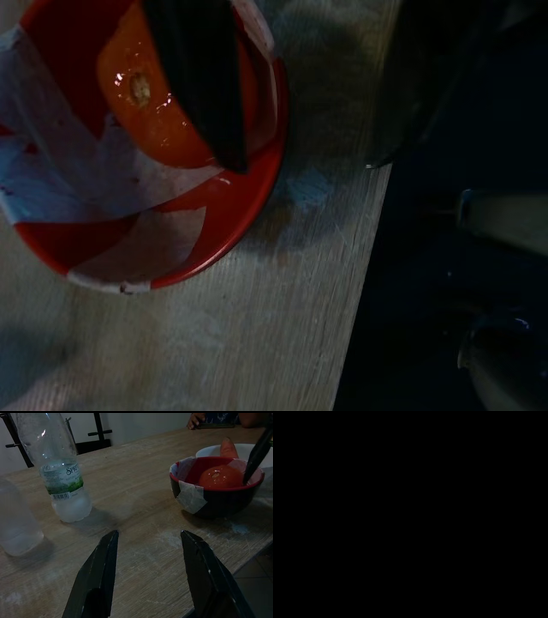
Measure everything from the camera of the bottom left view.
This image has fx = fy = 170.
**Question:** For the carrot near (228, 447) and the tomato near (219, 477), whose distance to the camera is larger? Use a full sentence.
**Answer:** Depth comparison of the carrot near (228, 447) and the tomato near (219, 477): the farther is the carrot.

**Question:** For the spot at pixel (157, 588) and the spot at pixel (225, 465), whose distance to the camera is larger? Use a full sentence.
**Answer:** Depth comparison of the spot at pixel (157, 588) and the spot at pixel (225, 465): the farther is the spot at pixel (225, 465).

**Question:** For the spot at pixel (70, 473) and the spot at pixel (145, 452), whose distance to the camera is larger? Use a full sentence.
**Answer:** Depth comparison of the spot at pixel (70, 473) and the spot at pixel (145, 452): the farther is the spot at pixel (145, 452).

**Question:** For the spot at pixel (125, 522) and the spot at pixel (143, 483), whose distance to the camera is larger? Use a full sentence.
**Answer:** Depth comparison of the spot at pixel (125, 522) and the spot at pixel (143, 483): the farther is the spot at pixel (143, 483).

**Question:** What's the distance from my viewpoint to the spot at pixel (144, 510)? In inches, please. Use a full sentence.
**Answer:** The range from the camera to the spot at pixel (144, 510) is 11.6 inches.

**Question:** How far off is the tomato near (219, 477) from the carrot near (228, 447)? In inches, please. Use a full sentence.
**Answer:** The actual distance between the carrot near (228, 447) and the tomato near (219, 477) is close to 5.3 inches.

